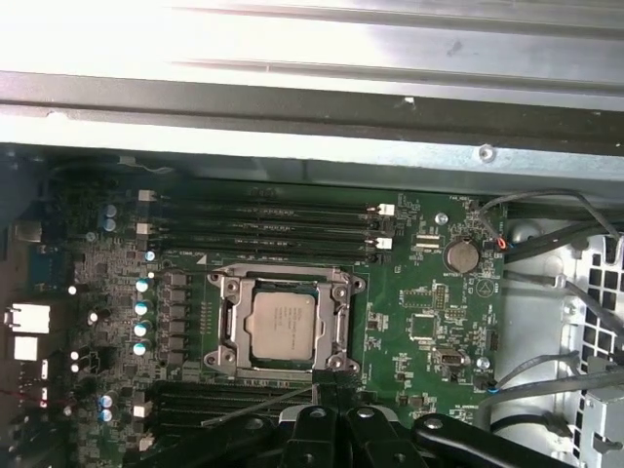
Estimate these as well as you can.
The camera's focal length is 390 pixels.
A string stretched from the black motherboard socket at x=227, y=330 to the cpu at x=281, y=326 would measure 4 cm.
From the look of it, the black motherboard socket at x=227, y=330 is 25 cm from the camera.
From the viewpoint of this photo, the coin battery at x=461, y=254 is 25 cm away.
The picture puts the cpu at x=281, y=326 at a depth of 25 cm.
